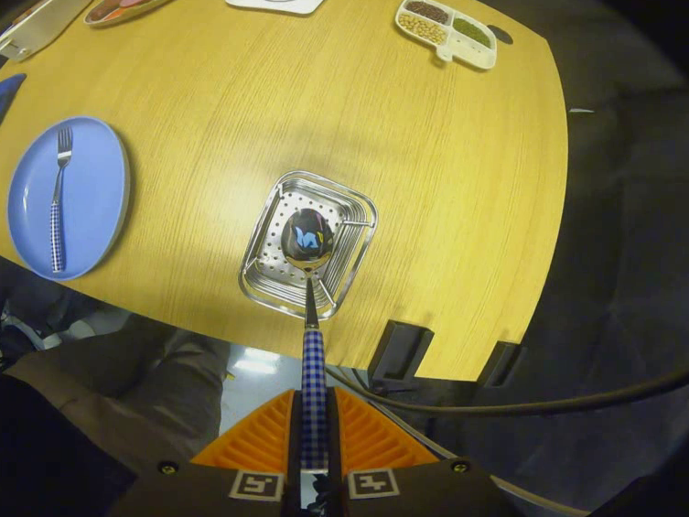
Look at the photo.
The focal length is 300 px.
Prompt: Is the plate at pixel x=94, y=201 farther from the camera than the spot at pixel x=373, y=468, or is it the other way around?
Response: the plate at pixel x=94, y=201

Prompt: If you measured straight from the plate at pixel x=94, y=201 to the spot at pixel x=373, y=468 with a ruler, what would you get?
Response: 33.5 cm

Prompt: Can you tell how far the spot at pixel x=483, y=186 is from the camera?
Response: 27.5 cm

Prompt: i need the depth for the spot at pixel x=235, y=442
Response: 8.3 cm

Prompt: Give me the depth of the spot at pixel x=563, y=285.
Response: 36.4 cm

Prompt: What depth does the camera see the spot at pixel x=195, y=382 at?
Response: 43.0 cm

